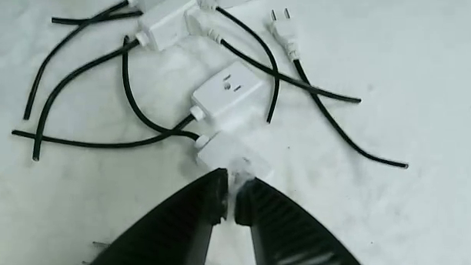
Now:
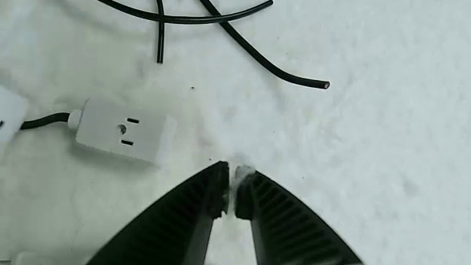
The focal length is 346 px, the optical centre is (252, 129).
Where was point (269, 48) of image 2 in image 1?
[354, 133]
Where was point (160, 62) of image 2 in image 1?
[269, 121]
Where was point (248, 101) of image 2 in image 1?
[332, 168]
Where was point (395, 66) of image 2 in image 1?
[457, 172]
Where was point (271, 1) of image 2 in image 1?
[360, 100]
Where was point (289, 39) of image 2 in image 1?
[371, 130]
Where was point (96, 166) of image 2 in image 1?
hidden
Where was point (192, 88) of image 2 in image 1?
[288, 147]
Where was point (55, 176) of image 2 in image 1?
[164, 186]
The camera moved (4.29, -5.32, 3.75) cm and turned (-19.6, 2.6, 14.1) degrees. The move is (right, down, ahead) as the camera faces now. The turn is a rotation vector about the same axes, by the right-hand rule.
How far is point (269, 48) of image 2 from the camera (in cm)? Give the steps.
Same point in image 1: (354, 133)
Lens distortion: small
With the camera's turn undone = (354, 133) rotated by (19.6, -2.6, -14.1) degrees = (326, -13)
Shift in y = -13 − 48 = -61 px
Pixels from centre = -13 − 129 = -142 px
Depth = (focal length × move down − pixels from centre × move ahead) / shift = (346 × (-5.32) − (-142) × 3.75) / (-61) = (-1840.72 − (-532.5)) / (-61) = -1308.22 / (-61) = 21.4 cm
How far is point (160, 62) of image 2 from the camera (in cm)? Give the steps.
Same point in image 1: (269, 121)
Lens distortion: small
With the camera's turn undone = (269, 121) rotated by (19.6, -2.6, -14.1) degrees = (236, -4)
Shift in x = 236 − 160 = 76 px
Pixels from centre = 236 − 252 = -16 px
Depth = (focal length × move right − pixels from centre × move ahead) / shift = (346 × 4.29 − (-16) × 3.75) / 76 = (1484.34 − (-60)) / 76 = 1544.34 / 76 = 20.3 cm
